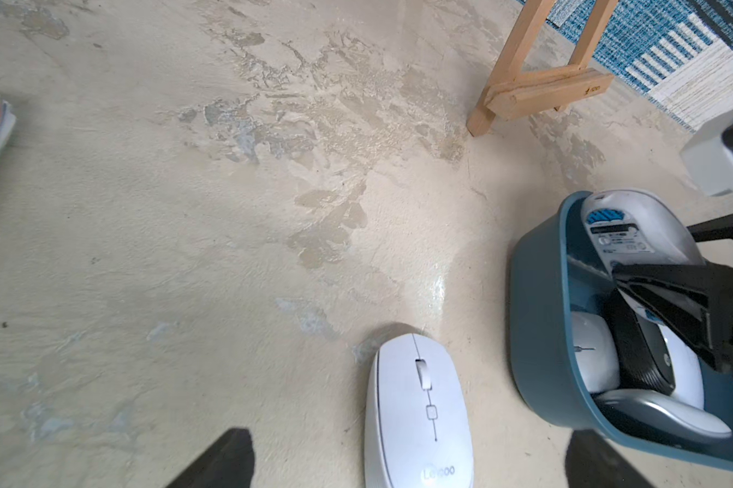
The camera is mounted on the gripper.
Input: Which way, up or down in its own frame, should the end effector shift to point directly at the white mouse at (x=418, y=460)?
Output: down
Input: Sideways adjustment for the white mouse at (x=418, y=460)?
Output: right: 2mm
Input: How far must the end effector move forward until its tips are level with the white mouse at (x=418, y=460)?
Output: 52mm
